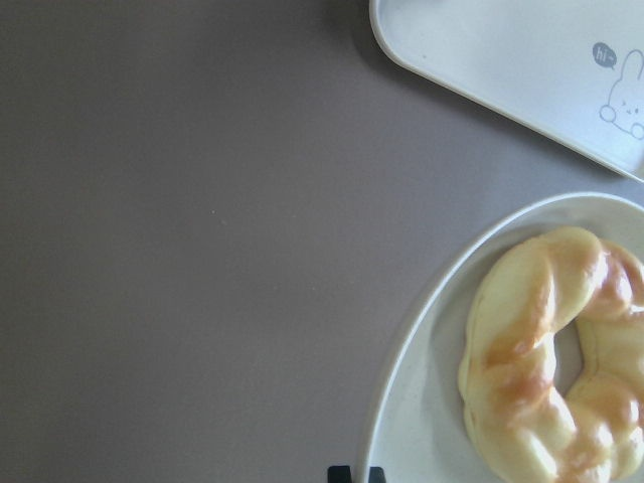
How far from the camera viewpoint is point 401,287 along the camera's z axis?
0.33 meters

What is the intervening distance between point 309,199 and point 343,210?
0.081 ft

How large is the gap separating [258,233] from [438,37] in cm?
17.1

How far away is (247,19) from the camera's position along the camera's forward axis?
25.5 cm

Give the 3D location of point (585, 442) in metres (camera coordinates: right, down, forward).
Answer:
(0.100, 0.076, 0.178)

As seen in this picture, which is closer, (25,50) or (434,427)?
(434,427)

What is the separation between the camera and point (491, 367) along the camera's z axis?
6.70 inches

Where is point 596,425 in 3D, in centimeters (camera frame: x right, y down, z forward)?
(10.7, 7.1, 18.2)

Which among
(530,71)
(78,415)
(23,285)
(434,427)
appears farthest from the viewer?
(530,71)

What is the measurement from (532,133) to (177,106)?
0.25 m

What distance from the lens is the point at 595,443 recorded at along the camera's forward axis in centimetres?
17.8

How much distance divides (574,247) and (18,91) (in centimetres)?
25.4

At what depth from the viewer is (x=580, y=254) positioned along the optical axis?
0.574 ft

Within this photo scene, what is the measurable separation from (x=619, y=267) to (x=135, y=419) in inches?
10.19

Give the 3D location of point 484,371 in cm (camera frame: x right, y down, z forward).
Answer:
(5.9, 4.7, 17.2)

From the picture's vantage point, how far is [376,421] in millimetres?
167

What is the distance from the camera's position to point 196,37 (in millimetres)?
247

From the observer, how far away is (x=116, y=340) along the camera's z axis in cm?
25.9

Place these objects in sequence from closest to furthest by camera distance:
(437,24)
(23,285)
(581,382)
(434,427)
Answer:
(434,427) < (581,382) < (23,285) < (437,24)

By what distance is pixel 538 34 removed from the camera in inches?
13.05

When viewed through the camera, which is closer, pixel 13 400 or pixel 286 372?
pixel 13 400

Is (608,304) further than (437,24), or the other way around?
(437,24)

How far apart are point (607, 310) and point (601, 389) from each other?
33 millimetres
